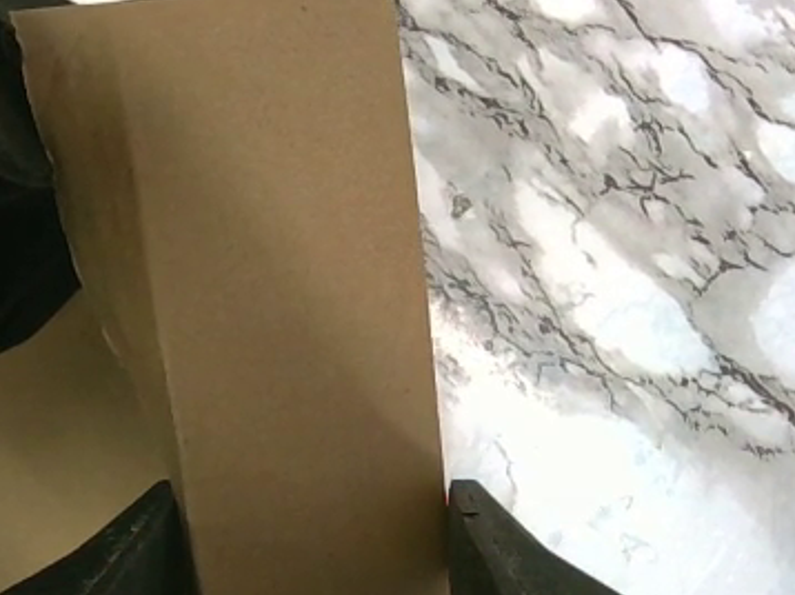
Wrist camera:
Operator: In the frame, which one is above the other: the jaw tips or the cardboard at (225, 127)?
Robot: The cardboard at (225, 127) appears above the jaw tips in the frame.
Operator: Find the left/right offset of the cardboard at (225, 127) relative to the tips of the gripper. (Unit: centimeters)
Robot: About 1.2 centimeters to the left, I think.
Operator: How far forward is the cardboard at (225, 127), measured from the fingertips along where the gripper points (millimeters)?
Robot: Something like 29 millimeters.
